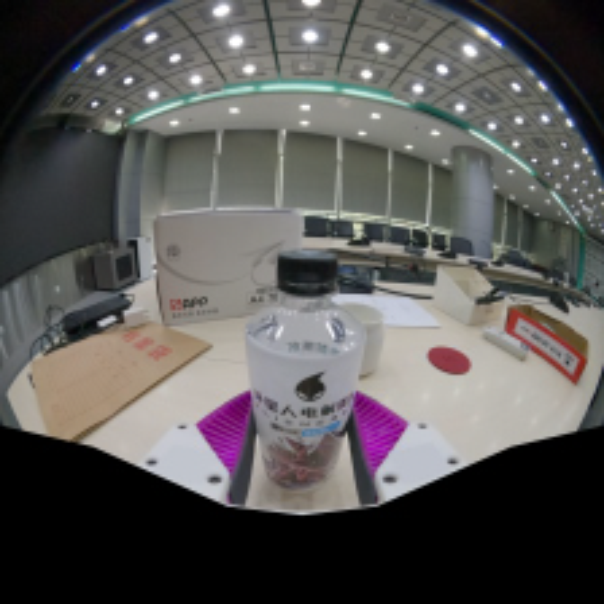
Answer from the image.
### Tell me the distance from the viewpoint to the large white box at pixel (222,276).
45.2 centimeters

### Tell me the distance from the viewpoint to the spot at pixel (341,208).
517.7 centimeters

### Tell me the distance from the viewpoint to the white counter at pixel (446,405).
24.9 centimeters

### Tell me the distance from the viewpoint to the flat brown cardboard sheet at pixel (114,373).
25.8 centimeters

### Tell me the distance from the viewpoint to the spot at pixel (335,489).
15.5 centimeters

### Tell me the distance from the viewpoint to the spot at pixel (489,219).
339.3 centimeters

